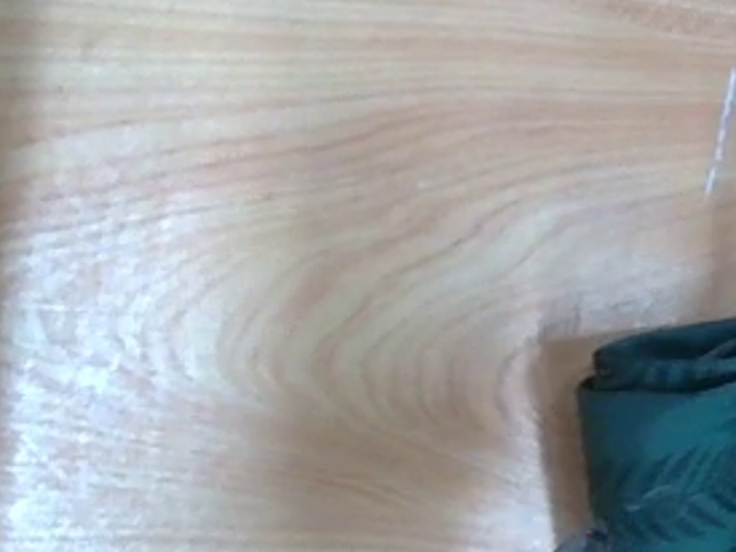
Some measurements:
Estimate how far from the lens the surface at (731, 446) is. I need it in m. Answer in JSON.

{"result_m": 0.181}

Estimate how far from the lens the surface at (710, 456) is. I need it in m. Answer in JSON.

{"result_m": 0.181}

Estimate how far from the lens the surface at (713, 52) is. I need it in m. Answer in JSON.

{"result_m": 0.203}

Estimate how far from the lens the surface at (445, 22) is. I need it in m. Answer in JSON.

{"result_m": 0.199}

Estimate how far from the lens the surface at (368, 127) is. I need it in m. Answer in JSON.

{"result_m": 0.199}

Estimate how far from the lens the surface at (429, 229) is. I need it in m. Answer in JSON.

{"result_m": 0.200}

